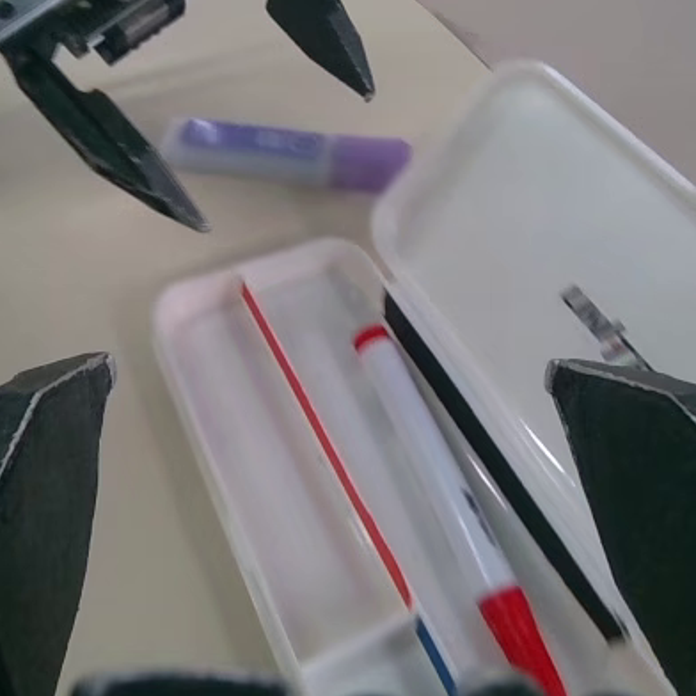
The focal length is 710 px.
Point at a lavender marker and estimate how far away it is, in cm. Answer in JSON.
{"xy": [283, 153], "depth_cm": 30.8}
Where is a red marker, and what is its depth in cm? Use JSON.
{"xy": [446, 512], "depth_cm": 21.4}
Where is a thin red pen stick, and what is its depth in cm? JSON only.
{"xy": [329, 451], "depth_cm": 23.0}
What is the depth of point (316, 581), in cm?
20.7
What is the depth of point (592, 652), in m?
0.19
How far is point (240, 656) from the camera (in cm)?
19.4
